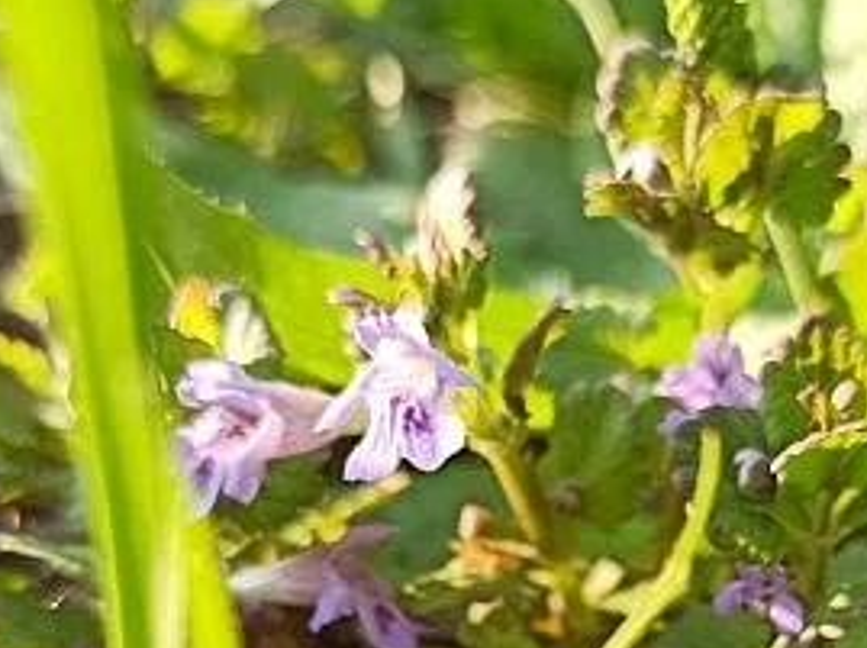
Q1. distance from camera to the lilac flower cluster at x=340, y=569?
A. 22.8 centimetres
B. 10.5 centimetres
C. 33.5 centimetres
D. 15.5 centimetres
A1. C

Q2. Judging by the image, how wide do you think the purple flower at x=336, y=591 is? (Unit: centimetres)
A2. 1.1 centimetres.

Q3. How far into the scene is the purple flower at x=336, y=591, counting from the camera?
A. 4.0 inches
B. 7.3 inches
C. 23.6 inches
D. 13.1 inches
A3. D

